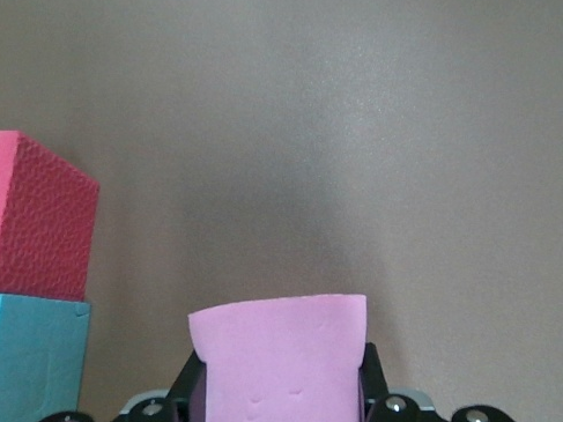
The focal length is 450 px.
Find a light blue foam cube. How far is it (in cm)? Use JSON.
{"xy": [14, 349], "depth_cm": 15.5}
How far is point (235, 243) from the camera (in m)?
0.212
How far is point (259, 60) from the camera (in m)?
0.242
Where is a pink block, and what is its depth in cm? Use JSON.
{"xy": [19, 206], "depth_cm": 16.4}
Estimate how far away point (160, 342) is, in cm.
20.0
